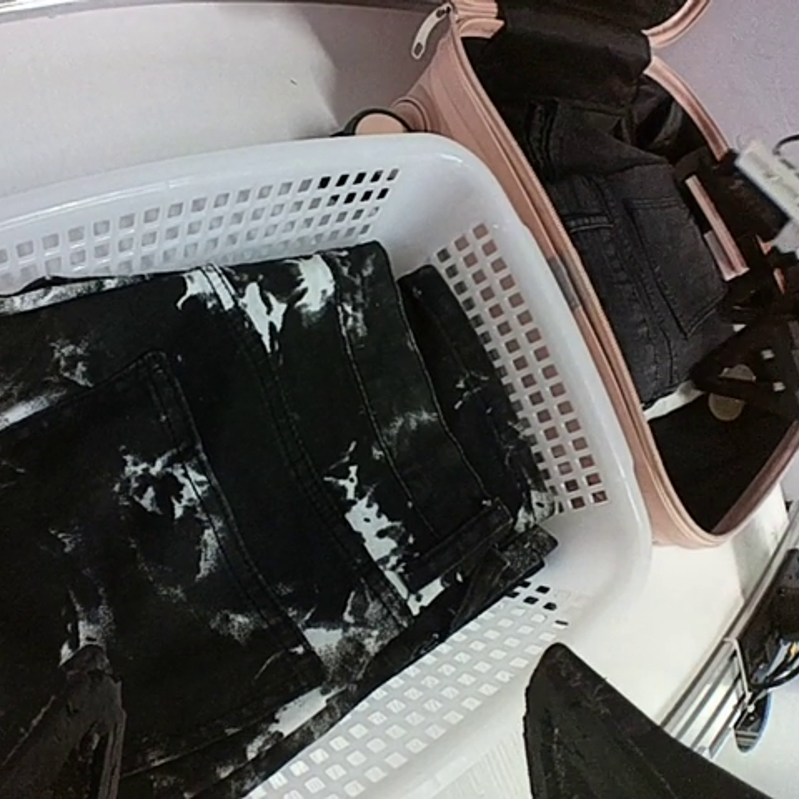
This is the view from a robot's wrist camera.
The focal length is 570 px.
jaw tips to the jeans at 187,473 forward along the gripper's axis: 12.4cm
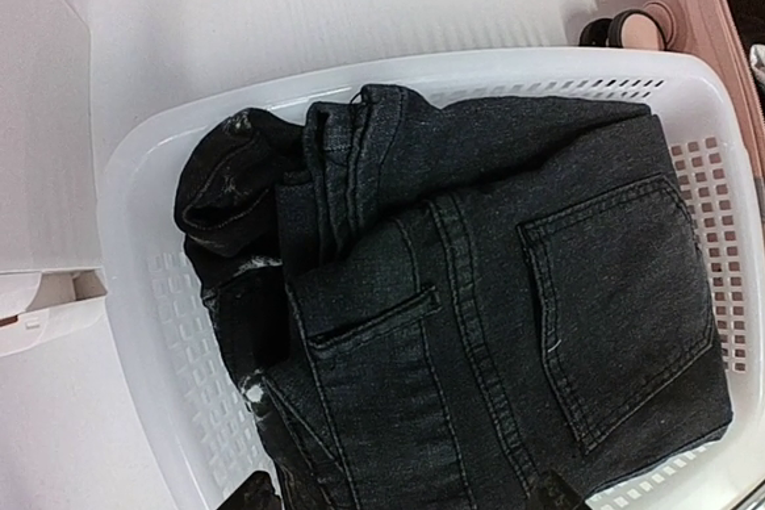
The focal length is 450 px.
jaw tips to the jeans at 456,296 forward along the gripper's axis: 11.0cm
